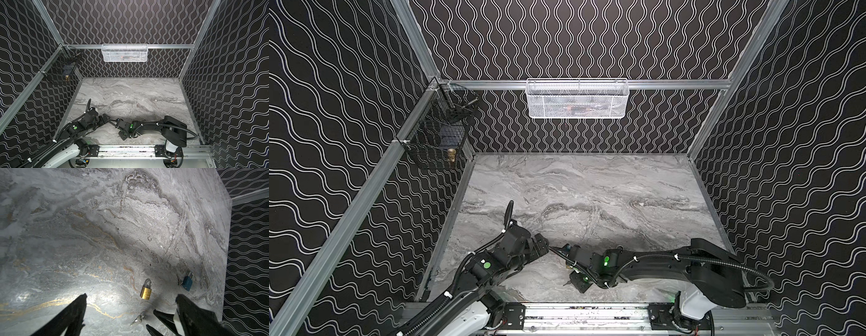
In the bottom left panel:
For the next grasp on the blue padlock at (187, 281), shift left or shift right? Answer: right
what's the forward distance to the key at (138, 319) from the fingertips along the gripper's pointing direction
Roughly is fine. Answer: 7cm
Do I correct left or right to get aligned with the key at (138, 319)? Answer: right
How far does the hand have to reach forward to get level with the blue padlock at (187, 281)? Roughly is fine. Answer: 17cm
